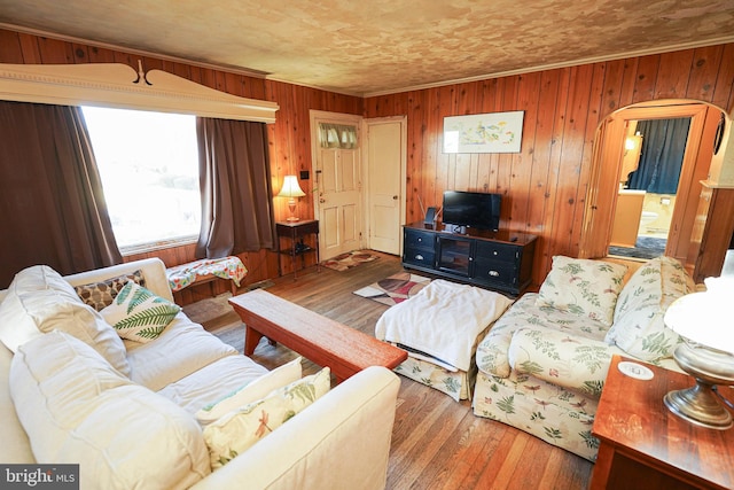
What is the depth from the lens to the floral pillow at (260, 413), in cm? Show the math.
Opposite edges: (208, 450), (330, 376)
Real size across the view ~ 41.0 cm
Size in pixels = sqrt((330 - 208)**2 + (450 - 376)**2) = 143 px
Focal length ~ 340 px
Depth = focal length * real size / size in pixels = 340 * 41.0 / 143 = 97.5 cm
